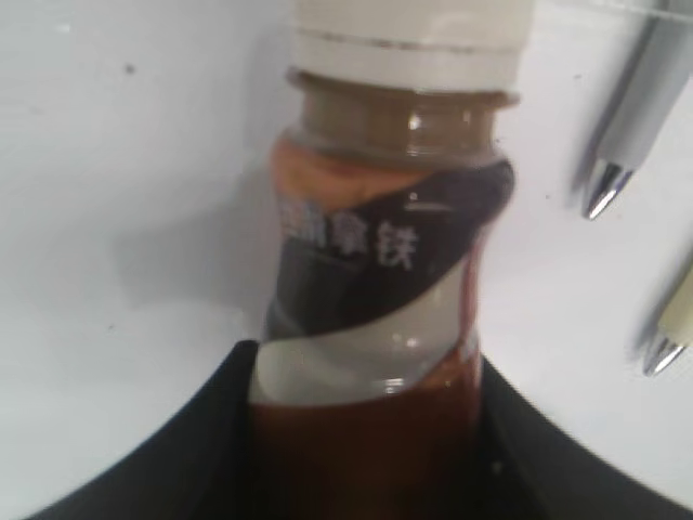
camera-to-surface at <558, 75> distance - 12.5 centimetres
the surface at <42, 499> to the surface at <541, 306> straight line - 16.6 centimetres
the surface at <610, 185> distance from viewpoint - 13.9 centimetres
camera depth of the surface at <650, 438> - 20.1 centimetres
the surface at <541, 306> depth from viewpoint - 16.0 centimetres
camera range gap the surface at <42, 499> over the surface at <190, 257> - 3.4 centimetres
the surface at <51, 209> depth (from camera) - 12.3 centimetres
